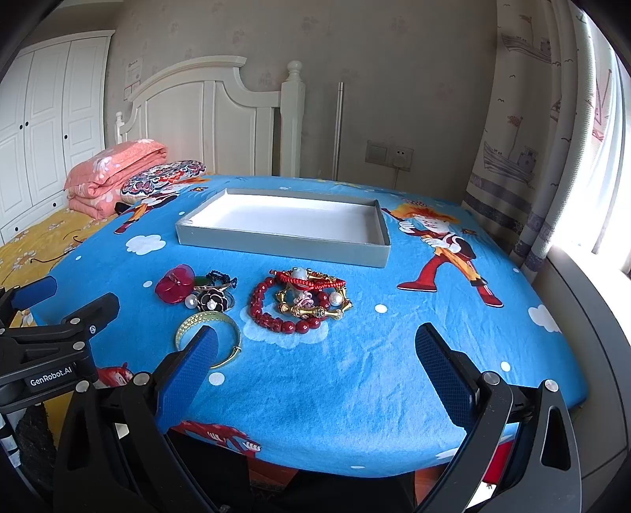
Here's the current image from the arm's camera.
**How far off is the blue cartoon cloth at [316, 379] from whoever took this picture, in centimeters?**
17.1 cm

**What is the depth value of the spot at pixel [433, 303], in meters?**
0.250 m

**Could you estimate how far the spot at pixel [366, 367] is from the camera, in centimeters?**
18.1 cm

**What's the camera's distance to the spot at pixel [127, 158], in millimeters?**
871 mm

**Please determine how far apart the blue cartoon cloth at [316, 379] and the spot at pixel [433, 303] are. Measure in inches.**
6.3 in

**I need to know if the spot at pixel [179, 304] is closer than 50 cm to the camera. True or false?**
True

